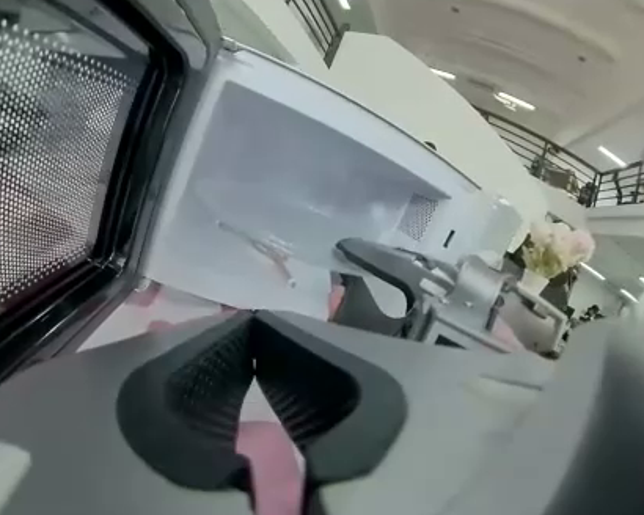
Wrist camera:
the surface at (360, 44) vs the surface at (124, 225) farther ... surface at (360, 44)
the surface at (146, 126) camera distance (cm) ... 10.2
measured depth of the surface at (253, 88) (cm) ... 15.2
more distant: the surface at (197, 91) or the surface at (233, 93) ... surface at (233, 93)
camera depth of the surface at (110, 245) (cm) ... 12.5
